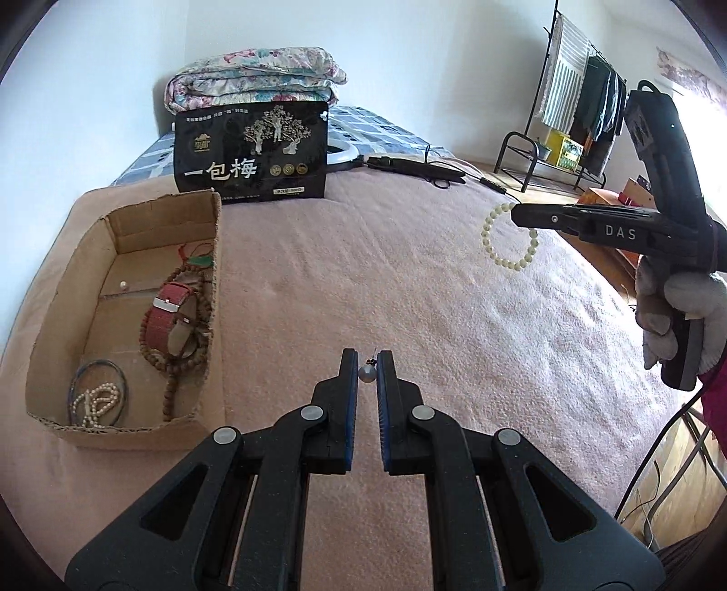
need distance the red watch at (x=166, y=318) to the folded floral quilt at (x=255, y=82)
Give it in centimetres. approximately 109.4 cm
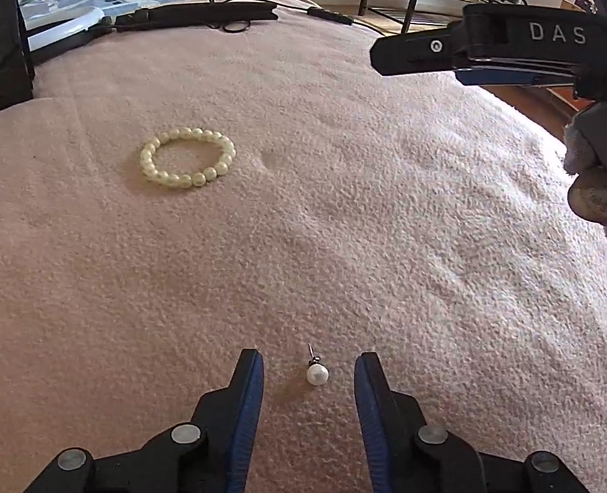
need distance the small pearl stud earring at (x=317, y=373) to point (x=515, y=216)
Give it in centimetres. approximately 18.2 cm
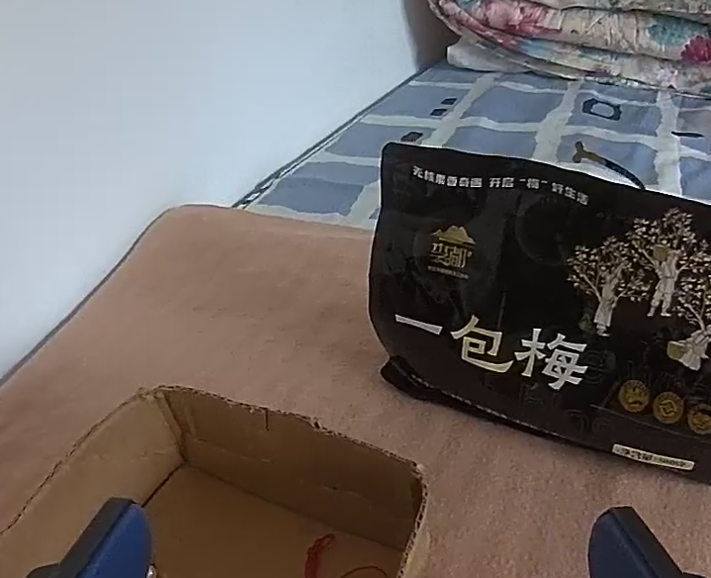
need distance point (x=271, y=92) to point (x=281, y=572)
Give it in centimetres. approximately 58.5 cm
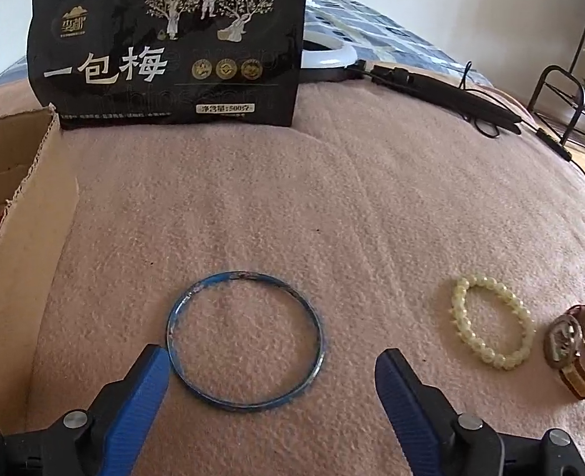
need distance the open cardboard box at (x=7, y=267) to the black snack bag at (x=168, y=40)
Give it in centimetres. approximately 21.3 cm
